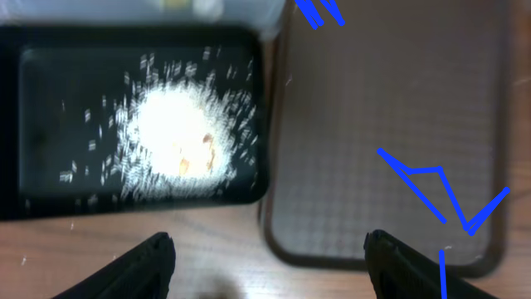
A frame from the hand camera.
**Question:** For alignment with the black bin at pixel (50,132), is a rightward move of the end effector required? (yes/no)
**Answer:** no

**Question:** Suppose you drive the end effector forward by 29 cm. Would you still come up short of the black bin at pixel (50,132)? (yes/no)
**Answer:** no

